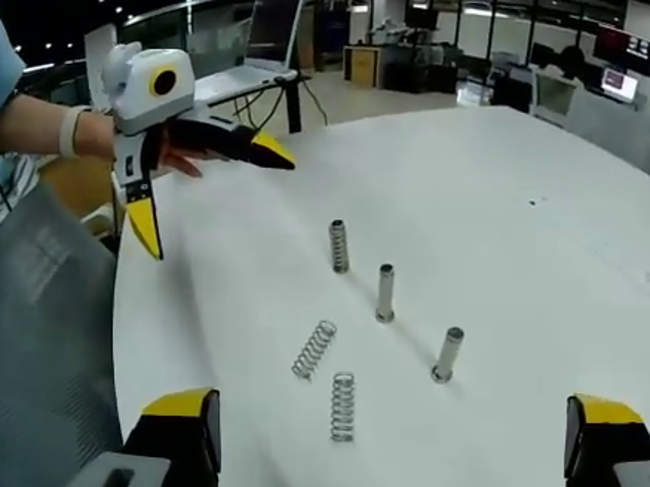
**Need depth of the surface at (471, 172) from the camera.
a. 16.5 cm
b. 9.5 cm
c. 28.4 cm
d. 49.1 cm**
d

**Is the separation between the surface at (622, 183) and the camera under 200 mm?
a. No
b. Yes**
a

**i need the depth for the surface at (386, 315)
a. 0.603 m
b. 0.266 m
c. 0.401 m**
b

